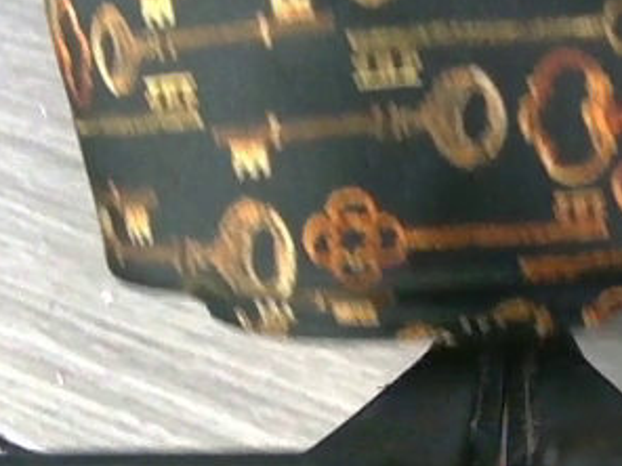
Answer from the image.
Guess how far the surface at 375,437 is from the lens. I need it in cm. 8.5 centimeters from the camera.
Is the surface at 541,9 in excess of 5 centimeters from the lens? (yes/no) Yes.
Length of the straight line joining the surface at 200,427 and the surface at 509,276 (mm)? Roughly 121 millimeters.
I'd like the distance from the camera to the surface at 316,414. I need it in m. I'd say 0.179 meters.
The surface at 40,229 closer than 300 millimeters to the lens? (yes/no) Yes.
